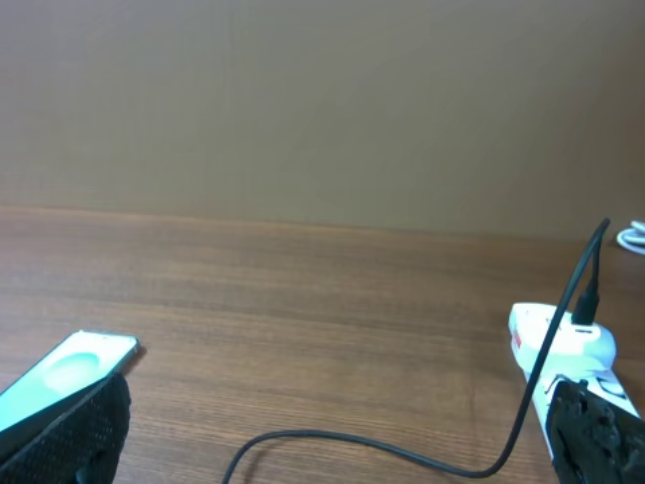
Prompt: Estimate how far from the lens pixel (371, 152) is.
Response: Approximately 59.1 cm.

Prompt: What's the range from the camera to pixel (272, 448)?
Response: Approximately 30.1 cm.

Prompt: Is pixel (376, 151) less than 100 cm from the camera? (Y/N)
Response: Y.

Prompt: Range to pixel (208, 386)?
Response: Approximately 35.5 cm.

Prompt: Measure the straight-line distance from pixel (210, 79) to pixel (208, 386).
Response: Approximately 40.7 cm.

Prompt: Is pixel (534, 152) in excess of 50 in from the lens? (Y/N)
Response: N.

